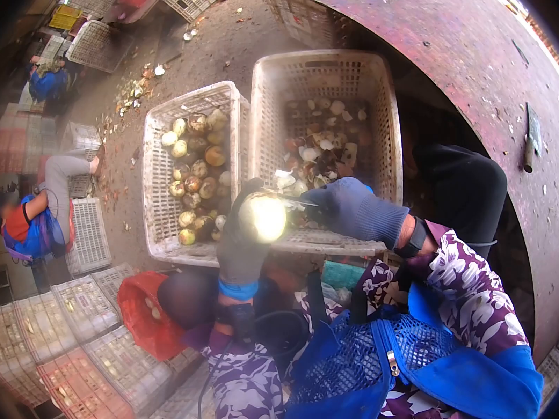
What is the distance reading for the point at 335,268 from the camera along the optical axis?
46.1 centimetres

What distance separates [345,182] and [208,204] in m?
0.62

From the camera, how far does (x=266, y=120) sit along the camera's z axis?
562mm

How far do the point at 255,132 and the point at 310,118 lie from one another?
306 millimetres

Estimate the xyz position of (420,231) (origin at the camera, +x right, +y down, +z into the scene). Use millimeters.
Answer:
(188, 27, 242)

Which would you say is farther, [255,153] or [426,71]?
[255,153]

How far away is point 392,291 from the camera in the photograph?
0.34 meters

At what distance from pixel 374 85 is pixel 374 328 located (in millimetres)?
780

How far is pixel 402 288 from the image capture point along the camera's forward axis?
0.33 m

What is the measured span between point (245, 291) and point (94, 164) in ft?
4.79

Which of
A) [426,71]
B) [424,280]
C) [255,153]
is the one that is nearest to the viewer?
[424,280]

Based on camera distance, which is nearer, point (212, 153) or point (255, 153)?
point (255, 153)

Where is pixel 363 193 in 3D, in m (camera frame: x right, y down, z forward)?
(0.115, -0.023, 0.279)

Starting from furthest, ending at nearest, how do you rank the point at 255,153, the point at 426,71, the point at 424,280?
the point at 255,153
the point at 426,71
the point at 424,280

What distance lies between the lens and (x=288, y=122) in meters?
0.74

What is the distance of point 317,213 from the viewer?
306mm

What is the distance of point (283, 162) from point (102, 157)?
1.28m

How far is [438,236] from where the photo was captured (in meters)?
0.23

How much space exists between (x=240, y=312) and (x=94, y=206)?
1472mm

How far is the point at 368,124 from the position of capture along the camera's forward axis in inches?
26.57

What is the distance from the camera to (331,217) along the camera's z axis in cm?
28.1

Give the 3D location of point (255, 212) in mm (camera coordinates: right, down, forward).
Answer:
(-29, 4, 264)
